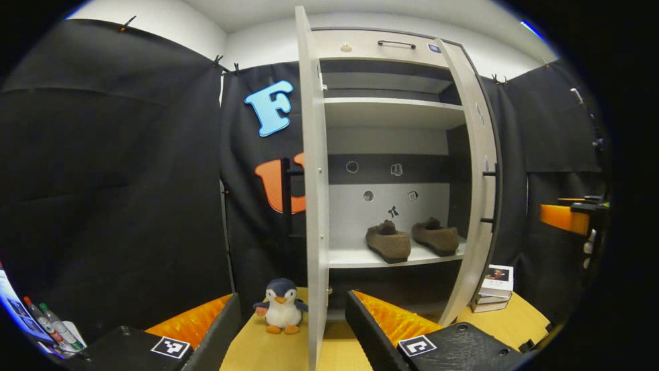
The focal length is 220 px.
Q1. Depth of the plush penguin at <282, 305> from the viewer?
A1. Approximately 566 millimetres

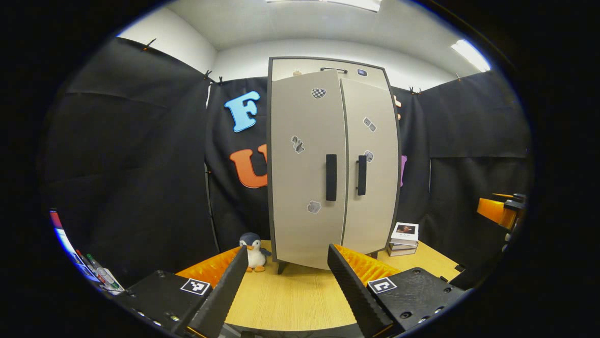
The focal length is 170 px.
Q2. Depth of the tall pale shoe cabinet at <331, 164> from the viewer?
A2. Approximately 422 millimetres

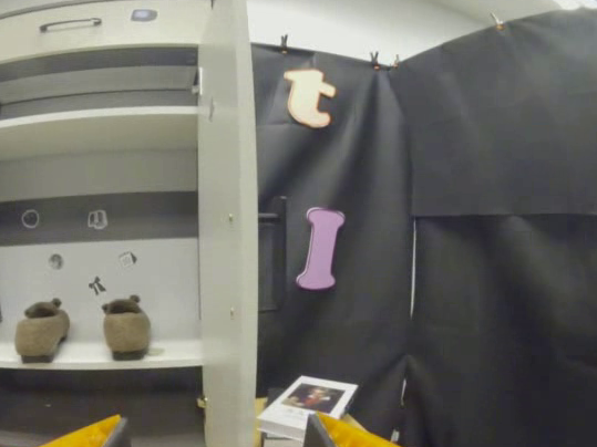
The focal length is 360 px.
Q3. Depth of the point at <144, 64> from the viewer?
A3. Approximately 599 millimetres

